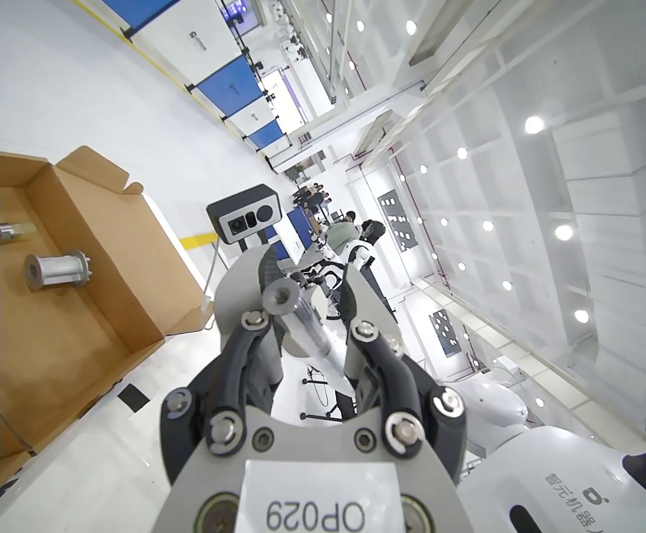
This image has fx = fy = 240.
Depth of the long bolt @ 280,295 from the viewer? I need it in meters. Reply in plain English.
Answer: I'd estimate 0.10 m.
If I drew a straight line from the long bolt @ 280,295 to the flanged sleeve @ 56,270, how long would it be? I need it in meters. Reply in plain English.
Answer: About 0.37 m apart.
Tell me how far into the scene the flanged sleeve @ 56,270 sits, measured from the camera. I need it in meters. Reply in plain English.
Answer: Its depth is about 0.29 m.
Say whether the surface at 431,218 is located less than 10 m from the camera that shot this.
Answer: Yes
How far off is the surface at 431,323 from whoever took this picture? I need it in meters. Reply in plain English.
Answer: Around 6.49 m.
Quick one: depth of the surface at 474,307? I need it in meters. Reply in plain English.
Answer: Its depth is about 5.98 m.
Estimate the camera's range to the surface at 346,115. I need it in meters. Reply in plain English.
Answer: Its depth is about 4.85 m.
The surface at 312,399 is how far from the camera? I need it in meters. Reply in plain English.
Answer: 2.69 m.
